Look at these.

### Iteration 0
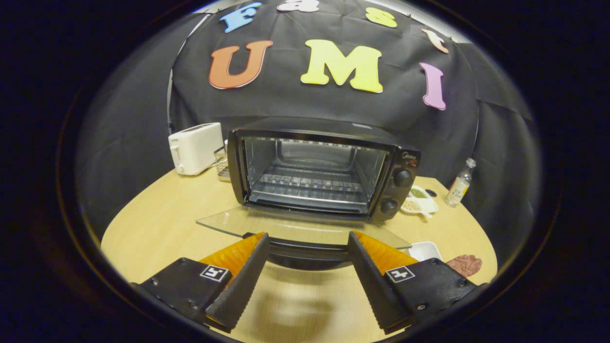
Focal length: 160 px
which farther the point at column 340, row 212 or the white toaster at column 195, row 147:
the white toaster at column 195, row 147
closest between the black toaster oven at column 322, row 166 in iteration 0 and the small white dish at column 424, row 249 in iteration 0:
the small white dish

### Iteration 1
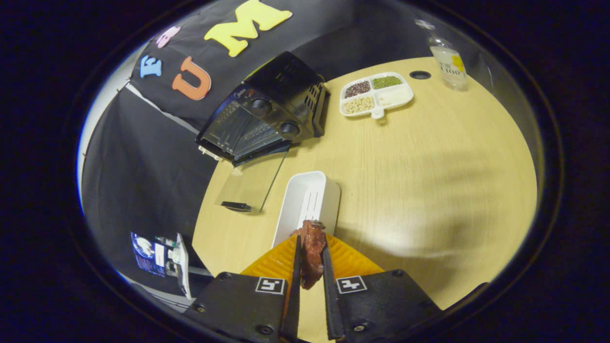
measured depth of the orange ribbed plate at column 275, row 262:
8.8 cm
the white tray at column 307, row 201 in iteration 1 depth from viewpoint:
24.5 cm
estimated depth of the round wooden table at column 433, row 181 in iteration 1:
14.3 cm
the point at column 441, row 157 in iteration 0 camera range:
59.2 cm
